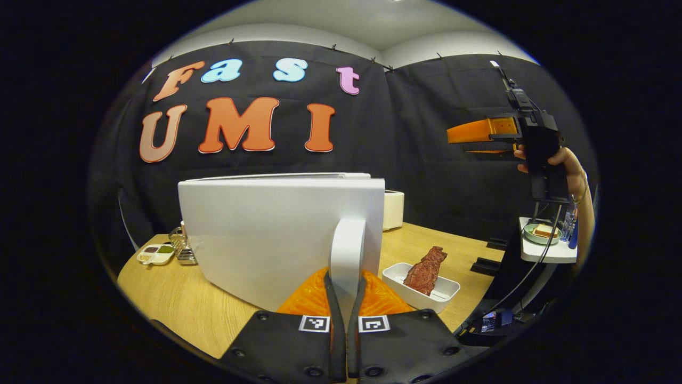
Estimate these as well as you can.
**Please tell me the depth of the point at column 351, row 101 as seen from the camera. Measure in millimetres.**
About 975 mm.

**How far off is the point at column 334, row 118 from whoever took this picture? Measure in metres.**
About 0.930 m.

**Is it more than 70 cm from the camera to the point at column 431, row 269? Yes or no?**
No.

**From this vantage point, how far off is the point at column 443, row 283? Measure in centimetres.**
About 24.6 cm.

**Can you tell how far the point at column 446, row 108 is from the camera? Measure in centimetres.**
About 90.4 cm.

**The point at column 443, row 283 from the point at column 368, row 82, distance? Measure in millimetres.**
About 1389 mm.

